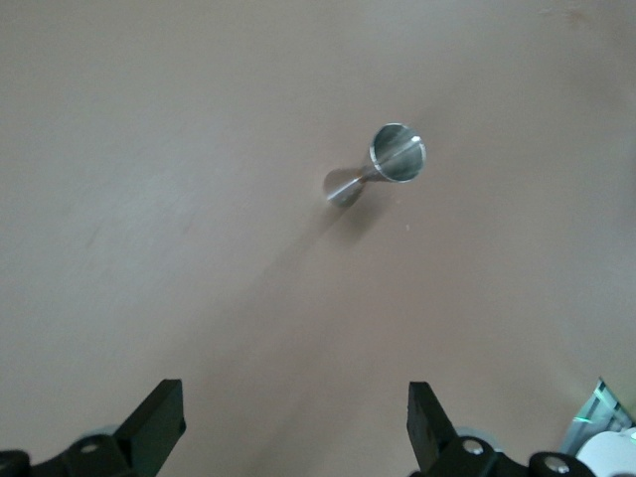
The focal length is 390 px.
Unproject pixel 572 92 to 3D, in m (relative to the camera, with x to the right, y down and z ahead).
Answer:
(0.369, -0.220, 0.560)

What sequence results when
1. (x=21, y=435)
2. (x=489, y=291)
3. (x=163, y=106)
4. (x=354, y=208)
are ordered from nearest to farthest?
(x=21, y=435), (x=163, y=106), (x=354, y=208), (x=489, y=291)

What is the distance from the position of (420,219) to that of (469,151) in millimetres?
118

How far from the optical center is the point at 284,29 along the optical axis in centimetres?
40.3

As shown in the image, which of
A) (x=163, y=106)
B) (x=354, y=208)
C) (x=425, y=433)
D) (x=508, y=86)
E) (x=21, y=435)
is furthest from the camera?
(x=508, y=86)

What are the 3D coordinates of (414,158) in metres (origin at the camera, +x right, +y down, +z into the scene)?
(0.075, -0.068, 0.309)

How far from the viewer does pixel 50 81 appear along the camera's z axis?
318 mm

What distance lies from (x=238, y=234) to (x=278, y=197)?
0.054 meters

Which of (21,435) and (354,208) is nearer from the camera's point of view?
(21,435)

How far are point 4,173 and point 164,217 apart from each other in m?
0.121

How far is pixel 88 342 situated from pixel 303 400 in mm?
191

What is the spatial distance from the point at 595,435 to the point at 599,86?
0.499 metres

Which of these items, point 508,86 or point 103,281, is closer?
point 103,281

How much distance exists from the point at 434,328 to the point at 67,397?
34.7cm

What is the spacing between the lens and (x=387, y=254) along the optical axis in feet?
1.356

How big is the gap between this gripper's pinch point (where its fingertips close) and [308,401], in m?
0.217

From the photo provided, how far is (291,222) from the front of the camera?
0.379 metres

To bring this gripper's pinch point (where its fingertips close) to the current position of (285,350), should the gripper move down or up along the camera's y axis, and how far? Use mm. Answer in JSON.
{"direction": "down", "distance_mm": 39}

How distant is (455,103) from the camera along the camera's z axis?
1.560 feet

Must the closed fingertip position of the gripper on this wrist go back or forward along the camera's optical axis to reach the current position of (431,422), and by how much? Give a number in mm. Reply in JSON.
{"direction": "back", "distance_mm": 47}

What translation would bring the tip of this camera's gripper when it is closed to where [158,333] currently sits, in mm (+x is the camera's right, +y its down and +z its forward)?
(-128, 15, 160)

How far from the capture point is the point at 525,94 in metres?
0.523

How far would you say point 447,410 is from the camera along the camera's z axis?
41.6cm

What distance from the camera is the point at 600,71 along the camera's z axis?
1.935 feet

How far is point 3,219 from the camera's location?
0.295 metres

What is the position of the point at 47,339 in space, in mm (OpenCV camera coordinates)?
(-213, 75, 296)

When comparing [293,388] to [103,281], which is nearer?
[103,281]
